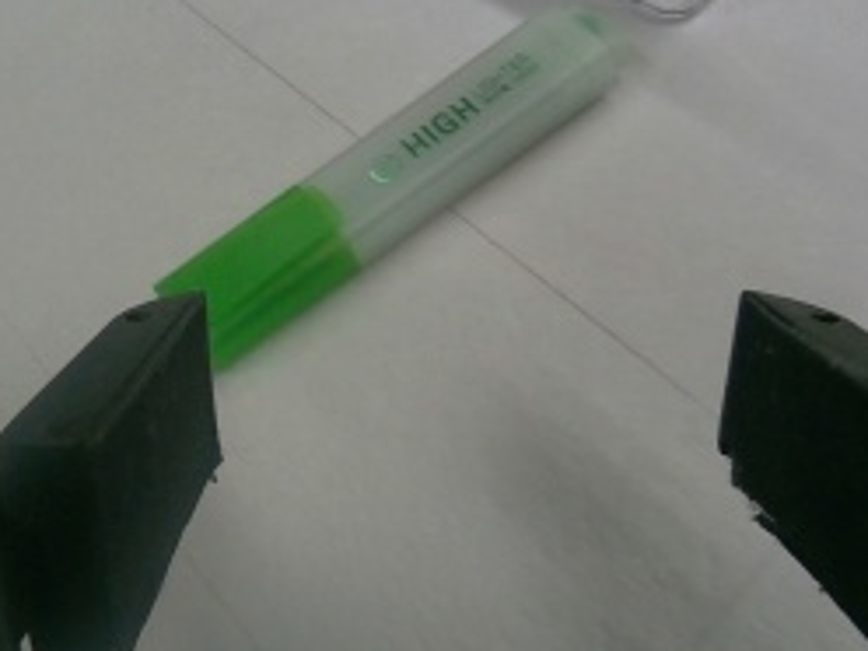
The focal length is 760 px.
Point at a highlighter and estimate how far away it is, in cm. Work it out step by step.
Pixel: (407, 183)
Opposite edges: (368, 137), (428, 219)
Span in the image = sqrt((428 - 368)^2 + (219 - 137)^2) = 102 px
Physical span ≈ 2.3 cm
Distance = focal length * physical span / span in the image = 760 * 2.3 / 102 = 17.1 cm
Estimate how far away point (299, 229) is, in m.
0.16
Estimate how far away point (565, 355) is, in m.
0.16
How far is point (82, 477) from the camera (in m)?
0.07
